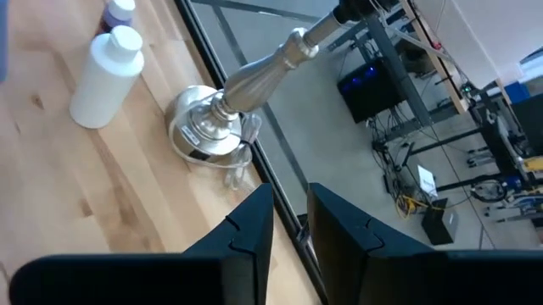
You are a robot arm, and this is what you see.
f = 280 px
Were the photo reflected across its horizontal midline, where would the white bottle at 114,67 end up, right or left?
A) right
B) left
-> B
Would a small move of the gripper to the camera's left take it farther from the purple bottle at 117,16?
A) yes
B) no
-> B
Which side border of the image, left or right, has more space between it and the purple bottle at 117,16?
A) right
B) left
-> A
